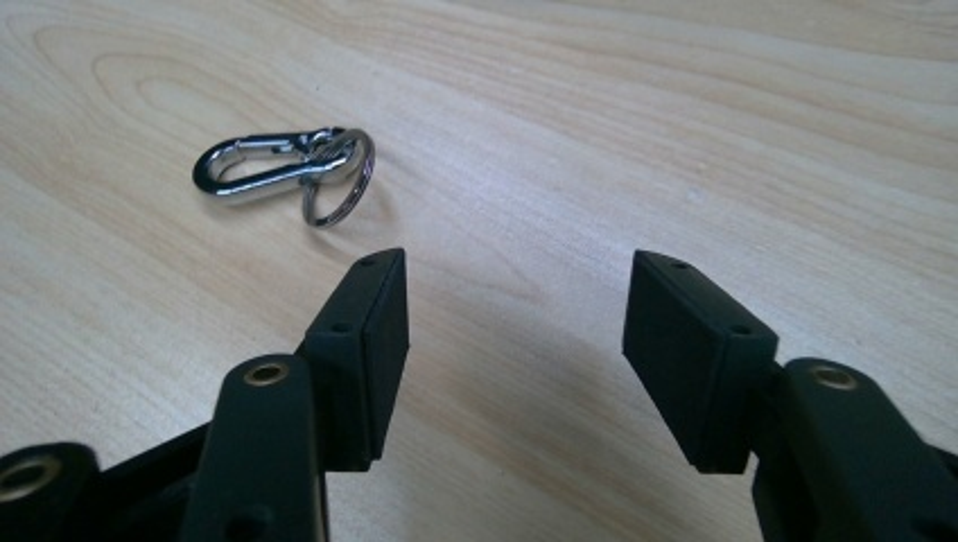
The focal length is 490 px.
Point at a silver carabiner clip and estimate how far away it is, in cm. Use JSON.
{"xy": [331, 152], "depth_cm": 14.3}
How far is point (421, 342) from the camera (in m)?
0.128
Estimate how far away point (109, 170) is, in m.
0.153
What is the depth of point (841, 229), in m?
0.132
